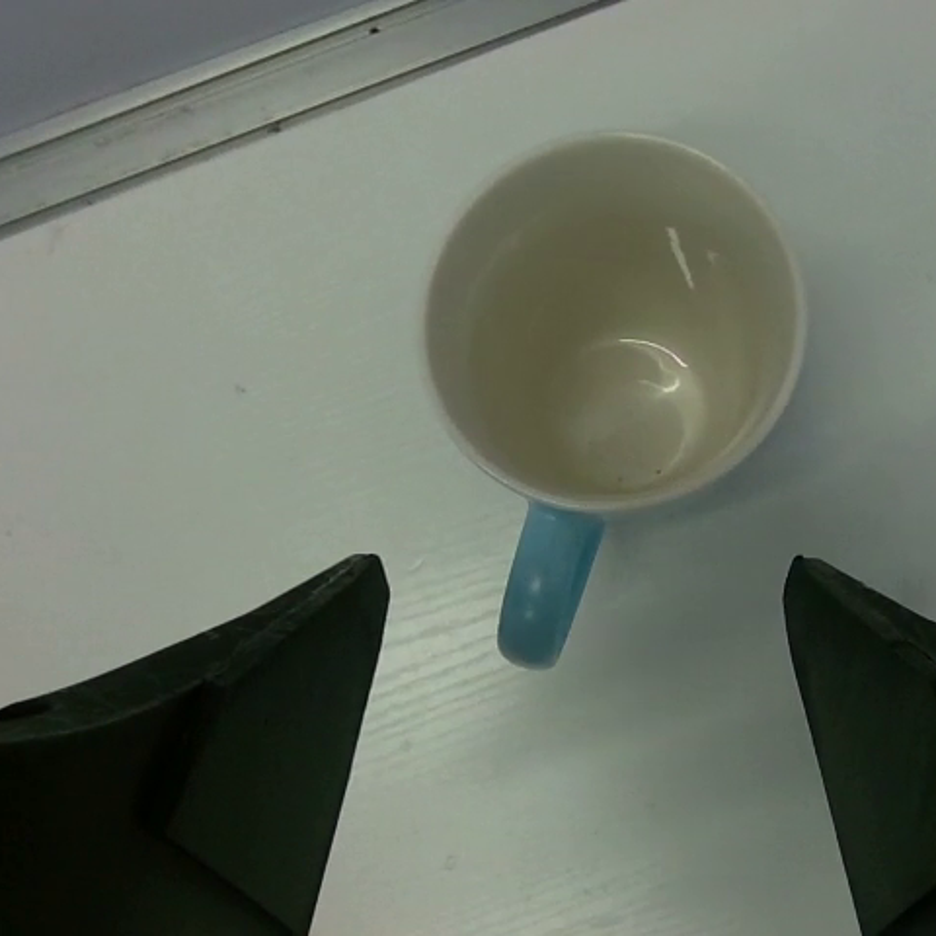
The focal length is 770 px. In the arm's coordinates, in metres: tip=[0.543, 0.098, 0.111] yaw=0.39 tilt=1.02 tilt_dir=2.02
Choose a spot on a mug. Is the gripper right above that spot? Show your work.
Mug: pixel (632, 342)
Going straight down, the gripper lands at: (591, 575)
Error right in the image ≈ 0.008 m
Error up in the image ≈ 0.080 m
Image right, in the arm's axes = (cos(yaw), sin(yaw)) = (cos(0.39), sin(0.39)) = (0.925, 0.380)
Image up, in the arm's axes = (-sin(yaw), cos(yaw)) = (-0.380, 0.925)
Move = error right · image right + error up · image up = 0.008 · (0.925, 0.380) + 0.080 · (-0.380, 0.925) = (-0.023, 0.077) m
Goal = tip + move = (0.543, 0.098) + (-0.023, 0.077) = (0.520, 0.175) m
Length of the move = √((-0.023)² + 0.077²) = 0.080 m
Lined up (within 0.02 m)? 0.080 ≥ 0.02, so no
